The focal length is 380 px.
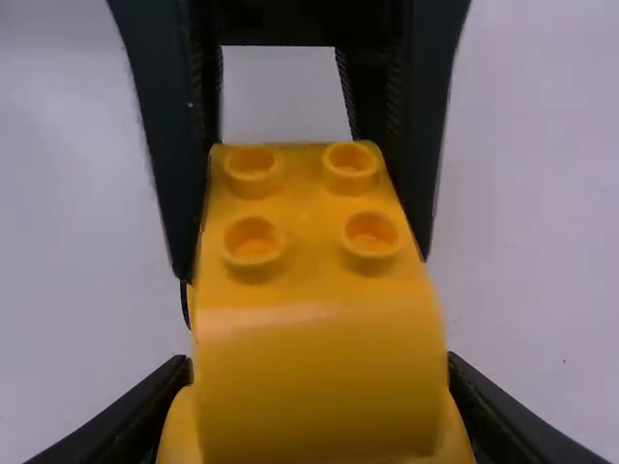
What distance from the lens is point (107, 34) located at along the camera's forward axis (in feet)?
0.840

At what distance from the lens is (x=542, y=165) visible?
16.9 centimetres

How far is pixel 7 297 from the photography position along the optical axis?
0.125 metres

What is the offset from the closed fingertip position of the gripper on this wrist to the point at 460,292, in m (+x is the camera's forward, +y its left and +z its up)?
(0.031, -0.049, 0.016)

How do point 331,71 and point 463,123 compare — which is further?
point 331,71

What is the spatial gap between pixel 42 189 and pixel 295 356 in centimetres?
15.6

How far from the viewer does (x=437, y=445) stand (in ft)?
0.202

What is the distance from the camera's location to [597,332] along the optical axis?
0.117 metres

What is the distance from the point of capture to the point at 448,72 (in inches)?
2.59

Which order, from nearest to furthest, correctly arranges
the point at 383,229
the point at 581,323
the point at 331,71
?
the point at 383,229 < the point at 581,323 < the point at 331,71

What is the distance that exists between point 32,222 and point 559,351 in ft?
0.625

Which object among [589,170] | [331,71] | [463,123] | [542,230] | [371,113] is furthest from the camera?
[331,71]

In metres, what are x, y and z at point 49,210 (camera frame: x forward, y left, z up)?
(0.150, 0.104, 0.010)

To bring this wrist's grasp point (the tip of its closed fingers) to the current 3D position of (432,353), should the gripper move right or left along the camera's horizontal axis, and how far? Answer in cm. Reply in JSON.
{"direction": "right", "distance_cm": 1.7}

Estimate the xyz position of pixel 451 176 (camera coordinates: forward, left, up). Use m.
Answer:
(0.163, -0.061, 0.026)

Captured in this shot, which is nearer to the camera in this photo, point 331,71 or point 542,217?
point 542,217

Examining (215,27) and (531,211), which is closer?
(215,27)

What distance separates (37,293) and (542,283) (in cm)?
17.1

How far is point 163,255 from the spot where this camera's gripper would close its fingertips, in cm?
7.3

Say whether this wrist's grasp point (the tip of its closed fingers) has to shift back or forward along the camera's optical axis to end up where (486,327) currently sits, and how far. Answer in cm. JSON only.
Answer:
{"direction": "forward", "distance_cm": 2.3}

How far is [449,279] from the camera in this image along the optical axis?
5.11 inches

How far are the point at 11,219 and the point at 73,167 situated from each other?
0.110 feet

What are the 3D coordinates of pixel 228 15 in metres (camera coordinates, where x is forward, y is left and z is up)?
(0.105, 0.023, 0.061)

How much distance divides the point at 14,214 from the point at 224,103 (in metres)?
0.108

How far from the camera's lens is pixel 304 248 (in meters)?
0.061

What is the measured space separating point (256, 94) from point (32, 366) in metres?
0.159

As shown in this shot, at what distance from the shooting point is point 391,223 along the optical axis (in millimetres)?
62
